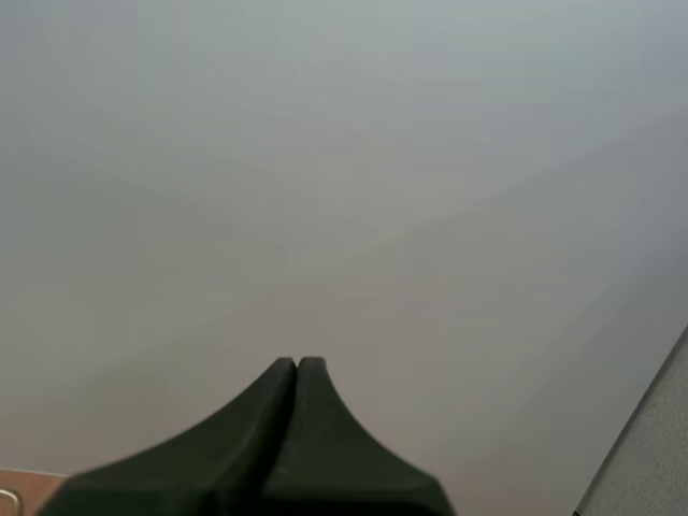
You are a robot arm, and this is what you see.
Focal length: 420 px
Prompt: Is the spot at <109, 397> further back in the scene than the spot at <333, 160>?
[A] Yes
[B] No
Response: [A]

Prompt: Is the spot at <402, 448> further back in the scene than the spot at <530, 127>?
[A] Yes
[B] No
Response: [A]

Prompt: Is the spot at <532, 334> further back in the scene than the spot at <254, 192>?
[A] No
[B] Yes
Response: [B]

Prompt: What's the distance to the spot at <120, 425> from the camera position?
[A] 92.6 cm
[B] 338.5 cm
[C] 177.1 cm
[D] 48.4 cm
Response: [D]

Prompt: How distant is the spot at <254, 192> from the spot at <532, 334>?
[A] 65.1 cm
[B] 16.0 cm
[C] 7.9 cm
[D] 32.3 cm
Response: [D]

